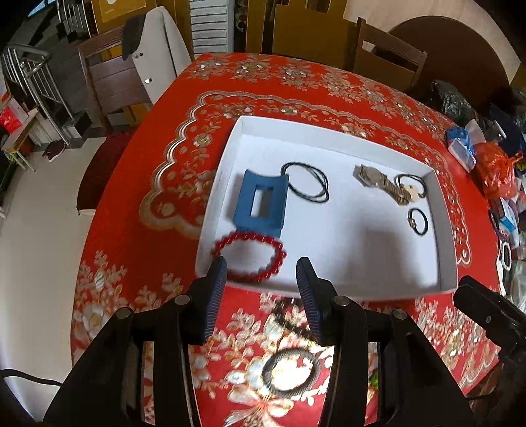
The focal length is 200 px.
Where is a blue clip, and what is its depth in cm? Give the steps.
Pixel: (269, 224)
Edges: (238, 198), (285, 206)
Span in the image = √((285 − 238)² + (206 − 198)²) = 48 px
Real span ≈ 4.6 cm
Distance = focal length × real span / span in the image = 200 × 4.6 / 48 = 19.2 cm
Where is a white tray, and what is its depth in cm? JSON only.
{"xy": [358, 240], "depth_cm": 21.8}
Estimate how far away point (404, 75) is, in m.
0.599
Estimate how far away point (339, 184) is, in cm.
25.0
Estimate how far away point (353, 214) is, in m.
0.232
